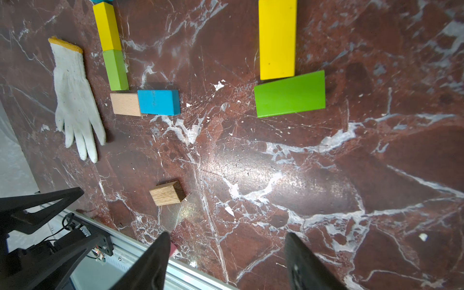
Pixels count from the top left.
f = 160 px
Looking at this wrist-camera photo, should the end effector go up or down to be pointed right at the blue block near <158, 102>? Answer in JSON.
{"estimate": "up"}
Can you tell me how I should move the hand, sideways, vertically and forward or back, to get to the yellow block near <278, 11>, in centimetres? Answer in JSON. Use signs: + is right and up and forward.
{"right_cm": 4.1, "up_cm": 12.0, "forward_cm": 10.4}
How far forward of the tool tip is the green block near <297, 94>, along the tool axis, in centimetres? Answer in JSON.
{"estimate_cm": 8.8}
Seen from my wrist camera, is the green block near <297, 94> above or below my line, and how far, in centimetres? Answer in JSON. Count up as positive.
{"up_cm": 6.1}
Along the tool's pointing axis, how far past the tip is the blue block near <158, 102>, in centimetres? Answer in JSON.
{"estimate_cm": 15.2}
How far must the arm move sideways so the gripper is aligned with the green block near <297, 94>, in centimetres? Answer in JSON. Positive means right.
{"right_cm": 6.2}
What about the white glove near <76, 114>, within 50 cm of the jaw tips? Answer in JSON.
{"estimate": true}
